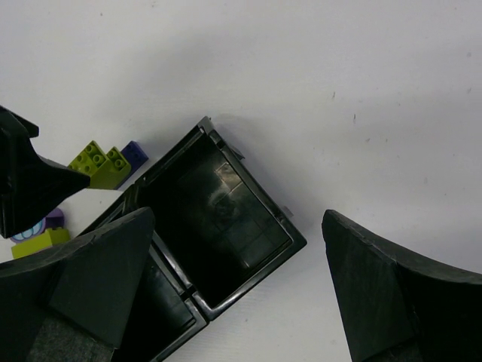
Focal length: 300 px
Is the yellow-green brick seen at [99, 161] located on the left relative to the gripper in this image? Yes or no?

Yes.

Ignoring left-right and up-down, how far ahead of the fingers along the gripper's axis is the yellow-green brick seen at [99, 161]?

Approx. 0.140 meters.

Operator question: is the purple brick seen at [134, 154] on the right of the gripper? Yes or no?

No.

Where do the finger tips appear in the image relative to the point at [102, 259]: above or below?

Above.

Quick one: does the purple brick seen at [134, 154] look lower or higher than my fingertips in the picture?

Higher.

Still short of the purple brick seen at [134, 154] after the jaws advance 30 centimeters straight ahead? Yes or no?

No.

